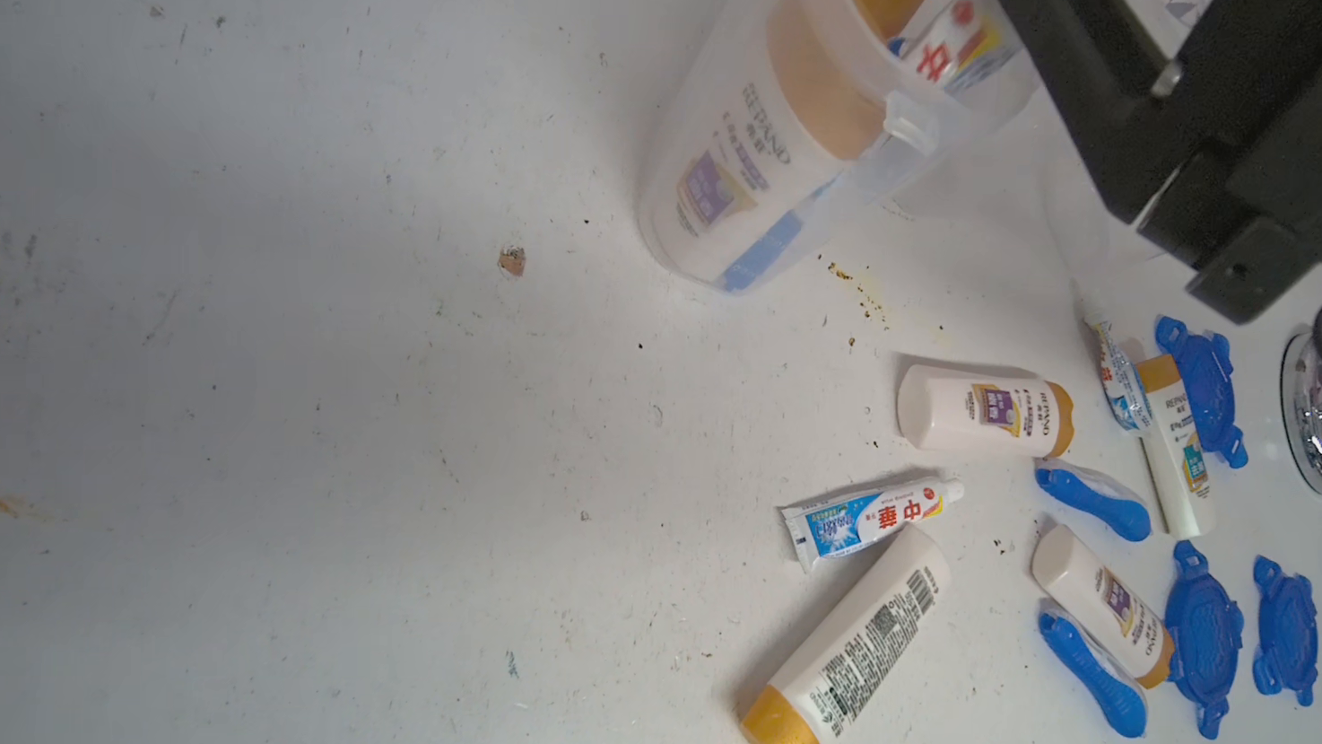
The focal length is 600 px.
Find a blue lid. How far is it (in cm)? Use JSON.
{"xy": [1203, 355], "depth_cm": 47.0}
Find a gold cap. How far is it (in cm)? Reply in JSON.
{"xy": [785, 740], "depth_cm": 23.8}
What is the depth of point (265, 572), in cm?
18.5
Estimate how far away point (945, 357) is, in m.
0.344
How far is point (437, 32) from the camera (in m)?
0.230
